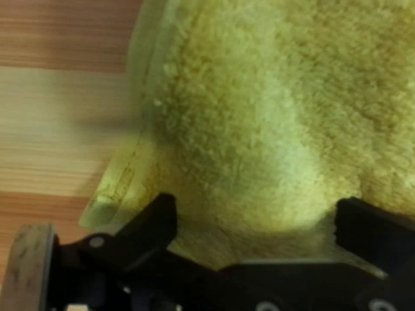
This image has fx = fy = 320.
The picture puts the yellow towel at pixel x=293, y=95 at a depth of 4.6 inches.
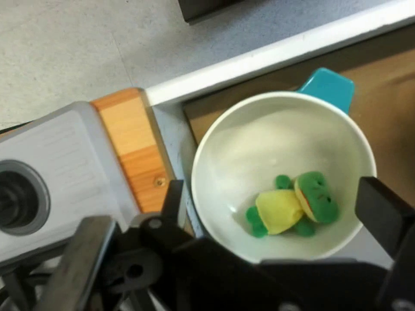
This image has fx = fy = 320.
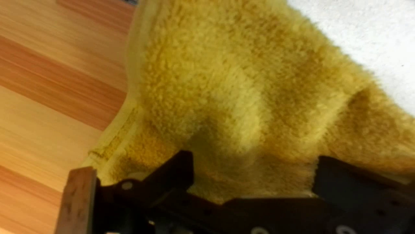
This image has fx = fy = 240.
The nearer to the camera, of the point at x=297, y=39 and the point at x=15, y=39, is the point at x=297, y=39.
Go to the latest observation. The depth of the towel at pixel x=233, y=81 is 4.7 inches.
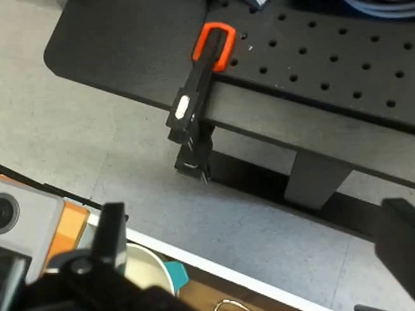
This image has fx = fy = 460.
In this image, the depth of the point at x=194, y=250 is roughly 43.4 inches.
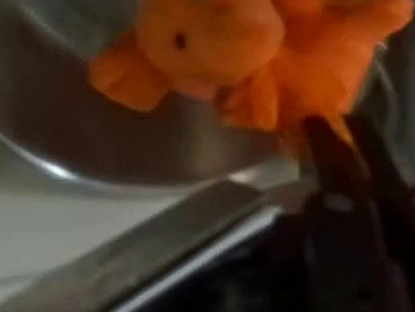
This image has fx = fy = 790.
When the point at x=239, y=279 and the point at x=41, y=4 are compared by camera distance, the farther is the point at x=41, y=4.
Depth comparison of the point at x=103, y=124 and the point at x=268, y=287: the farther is the point at x=103, y=124.
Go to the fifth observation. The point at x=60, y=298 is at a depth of 4.1 inches.
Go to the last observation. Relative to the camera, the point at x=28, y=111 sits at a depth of 10.1 inches.
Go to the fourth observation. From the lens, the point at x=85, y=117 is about 48.3 inches away.
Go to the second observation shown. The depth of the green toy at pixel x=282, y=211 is 9.2 inches.
